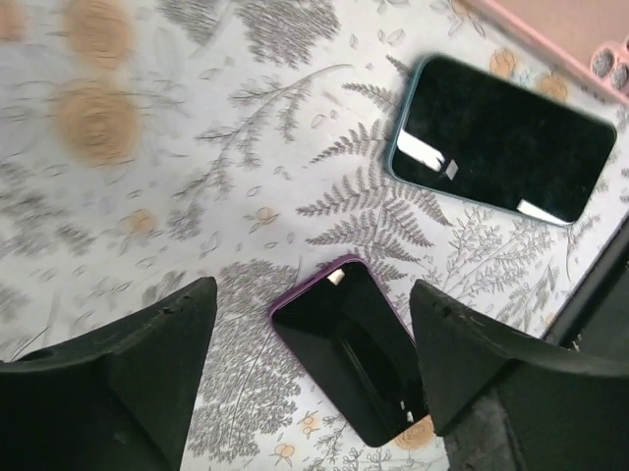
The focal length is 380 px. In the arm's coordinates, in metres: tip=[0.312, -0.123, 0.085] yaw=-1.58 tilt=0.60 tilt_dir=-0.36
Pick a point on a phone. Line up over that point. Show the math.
Phone: at (477, 137)
Going straight down, the gripper lands at: (280, 231)
Offset right in the image ≈ 0.114 m
Offset up in the image ≈ 0.054 m
Image right, in the arm's axes = (cos(yaw), sin(yaw)) = (cos(-1.58), sin(-1.58)) = (-0.009, -1.000)
Image up, in the arm's axes = (-sin(yaw), cos(yaw)) = (1.000, -0.009)
Move = offset right × image right + offset up × image up = 0.114 × (-0.009, -1.000) + 0.054 × (1.000, -0.009) = (0.053, -0.114) m
Goal = tip + move = (0.312, -0.123) + (0.053, -0.114) = (0.365, -0.237) m
Length of the move = √(0.053² + (-0.114)²) = 0.126 m
Already lined up (within 0.02 m)? 0.126 ≥ 0.02, so no
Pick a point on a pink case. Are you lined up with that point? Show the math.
Pink case: at (582, 34)
Going straight down, the gripper lands at: (280, 231)
Offset right in the image ≈ 0.175 m
Offset up in the image ≈ 0.112 m
Image right, in the arm's axes = (cos(yaw), sin(yaw)) = (cos(-1.58), sin(-1.58)) = (-0.009, -1.000)
Image up, in the arm's axes = (-sin(yaw), cos(yaw)) = (1.000, -0.009)
Move = offset right × image right + offset up × image up = 0.175 × (-0.009, -1.000) + 0.112 × (1.000, -0.009) = (0.110, -0.176) m
Goal = tip + move = (0.312, -0.123) + (0.110, -0.176) = (0.422, -0.299) m
Length of the move = √(0.110² + (-0.176)²) = 0.208 m
Lined up (within 0.02 m)? 0.208 ≥ 0.02, so no
